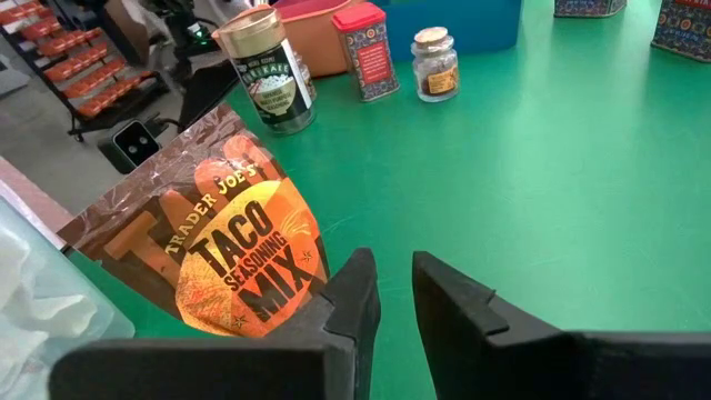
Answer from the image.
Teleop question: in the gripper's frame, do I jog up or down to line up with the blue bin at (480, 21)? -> Up
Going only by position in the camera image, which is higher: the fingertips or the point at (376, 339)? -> The fingertips
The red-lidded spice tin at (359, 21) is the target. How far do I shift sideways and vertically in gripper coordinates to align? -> Left: 0.5 inches; up: 3.8 inches
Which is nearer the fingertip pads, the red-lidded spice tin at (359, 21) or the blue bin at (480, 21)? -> The red-lidded spice tin
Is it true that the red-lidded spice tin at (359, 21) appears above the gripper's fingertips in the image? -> Yes
